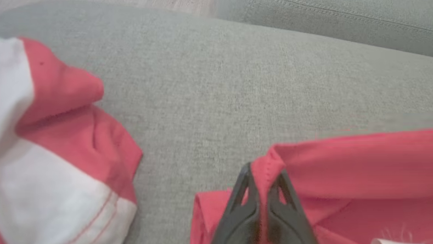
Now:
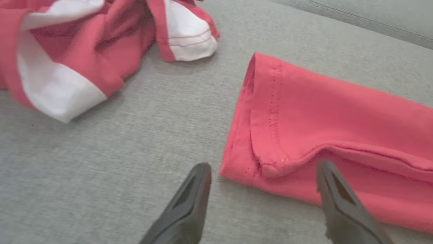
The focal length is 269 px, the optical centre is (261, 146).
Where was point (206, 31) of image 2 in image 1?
[104, 204]
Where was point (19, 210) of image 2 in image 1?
out of view
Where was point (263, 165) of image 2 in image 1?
out of view
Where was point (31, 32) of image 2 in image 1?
out of view
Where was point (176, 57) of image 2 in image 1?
out of view
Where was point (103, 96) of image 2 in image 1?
out of view
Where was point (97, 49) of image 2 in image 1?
out of view
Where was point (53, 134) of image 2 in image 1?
out of view
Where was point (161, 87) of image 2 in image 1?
out of view
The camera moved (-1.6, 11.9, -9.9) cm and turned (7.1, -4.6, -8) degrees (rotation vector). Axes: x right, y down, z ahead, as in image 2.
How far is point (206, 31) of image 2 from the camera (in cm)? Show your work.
In image 1: (104, 204)
Lens distortion: small
With the camera's turn undone = (104, 204) rotated by (-7.1, 4.6, 8) degrees = (119, 216)
Disparity in y = 216 - 31 = 185 px
Pixels from centre = 216 - 146 = 70 px
Depth = (focal length · move down - pixels from centre · move ahead) / disparity = (269 · 11.9 - 70 · (-9.9)) / 185 = (3201.1 - (-693)) / 185 = 3894.1 / 185 = 21.0 cm
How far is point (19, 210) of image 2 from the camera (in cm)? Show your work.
In image 1: out of view, so can't triangulate
Depth by eye ≈ 12.2 cm
